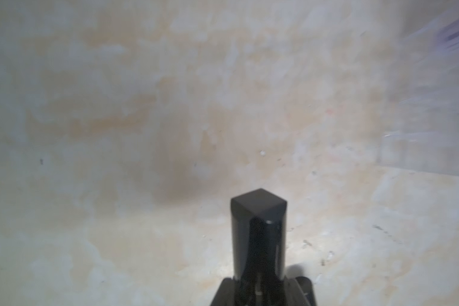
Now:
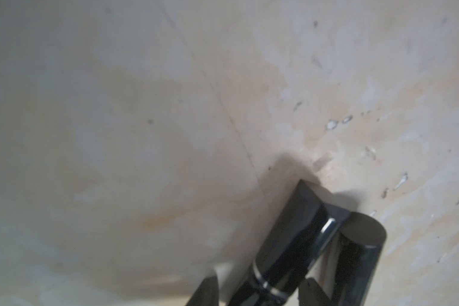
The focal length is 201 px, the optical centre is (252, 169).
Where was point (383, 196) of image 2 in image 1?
[322, 264]
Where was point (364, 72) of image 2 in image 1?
[293, 211]
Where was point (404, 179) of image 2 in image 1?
[331, 254]
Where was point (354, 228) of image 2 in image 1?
[305, 283]
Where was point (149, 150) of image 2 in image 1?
[209, 250]
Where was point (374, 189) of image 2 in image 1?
[315, 261]
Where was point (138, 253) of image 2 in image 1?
[198, 301]
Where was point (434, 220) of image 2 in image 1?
[363, 278]
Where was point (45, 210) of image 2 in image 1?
[166, 278]
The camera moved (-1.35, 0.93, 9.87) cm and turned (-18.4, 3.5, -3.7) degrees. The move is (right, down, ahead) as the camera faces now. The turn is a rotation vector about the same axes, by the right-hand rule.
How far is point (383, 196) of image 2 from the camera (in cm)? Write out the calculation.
In image 1: (322, 264)
Lens distortion: small, but non-square pixels can throw off triangulation
Depth by eye ≈ 9.0 cm
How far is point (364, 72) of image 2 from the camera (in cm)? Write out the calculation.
In image 1: (293, 211)
Lens distortion: small, but non-square pixels can throw off triangulation
Depth by eye ≈ 6.4 cm
